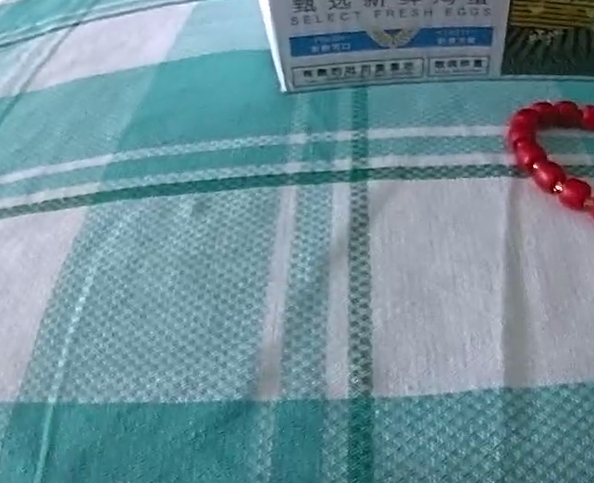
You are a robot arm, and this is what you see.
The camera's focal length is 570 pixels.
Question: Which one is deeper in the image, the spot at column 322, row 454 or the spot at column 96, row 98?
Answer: the spot at column 96, row 98

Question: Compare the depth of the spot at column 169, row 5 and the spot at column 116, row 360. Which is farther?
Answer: the spot at column 169, row 5

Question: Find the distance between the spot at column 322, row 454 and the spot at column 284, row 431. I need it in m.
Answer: 0.010 m

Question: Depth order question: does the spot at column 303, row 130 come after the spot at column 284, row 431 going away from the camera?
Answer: yes

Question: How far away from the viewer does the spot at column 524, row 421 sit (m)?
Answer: 0.113 m

